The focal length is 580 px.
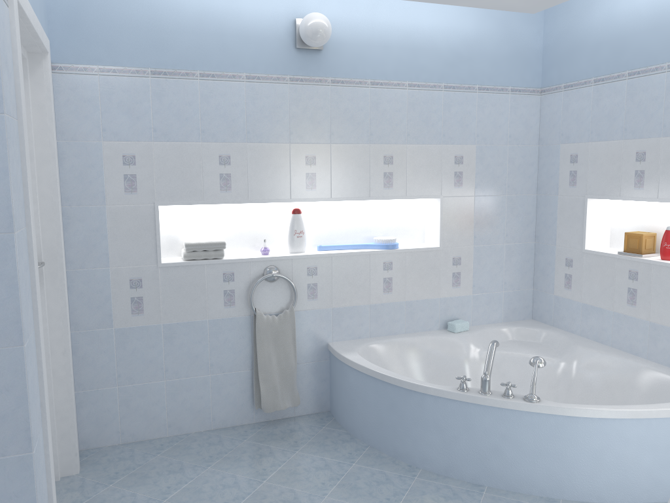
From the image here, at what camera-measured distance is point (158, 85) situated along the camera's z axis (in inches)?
121

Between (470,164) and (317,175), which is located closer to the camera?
(317,175)

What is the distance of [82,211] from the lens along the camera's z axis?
303cm

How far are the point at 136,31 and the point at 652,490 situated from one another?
3.35 meters

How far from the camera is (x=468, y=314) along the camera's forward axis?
13.0 feet

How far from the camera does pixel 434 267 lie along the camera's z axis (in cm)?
381

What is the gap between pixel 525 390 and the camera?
3589 mm

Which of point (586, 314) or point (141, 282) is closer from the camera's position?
point (141, 282)

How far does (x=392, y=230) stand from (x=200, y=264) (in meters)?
1.32

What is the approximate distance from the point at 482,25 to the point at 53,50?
2526mm

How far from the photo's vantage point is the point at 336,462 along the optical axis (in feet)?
9.92

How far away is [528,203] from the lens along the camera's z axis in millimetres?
4007

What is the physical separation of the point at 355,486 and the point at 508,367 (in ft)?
4.53

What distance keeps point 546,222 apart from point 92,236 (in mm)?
2859

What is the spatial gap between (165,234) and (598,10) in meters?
2.87

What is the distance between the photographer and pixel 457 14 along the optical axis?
364 cm

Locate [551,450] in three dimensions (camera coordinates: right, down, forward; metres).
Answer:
(0.99, 0.91, 2.65)

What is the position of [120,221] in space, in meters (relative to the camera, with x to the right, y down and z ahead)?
(-1.15, -0.16, 3.10)

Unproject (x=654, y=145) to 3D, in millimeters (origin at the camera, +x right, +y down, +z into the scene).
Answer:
(1719, -568, 3120)

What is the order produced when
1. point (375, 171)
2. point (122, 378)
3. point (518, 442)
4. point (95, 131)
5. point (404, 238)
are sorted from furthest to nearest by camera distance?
point (404, 238) → point (375, 171) → point (122, 378) → point (95, 131) → point (518, 442)

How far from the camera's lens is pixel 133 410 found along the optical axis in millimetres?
3251

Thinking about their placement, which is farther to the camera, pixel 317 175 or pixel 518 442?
pixel 317 175

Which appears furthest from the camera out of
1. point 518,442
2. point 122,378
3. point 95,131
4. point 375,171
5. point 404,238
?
point 404,238
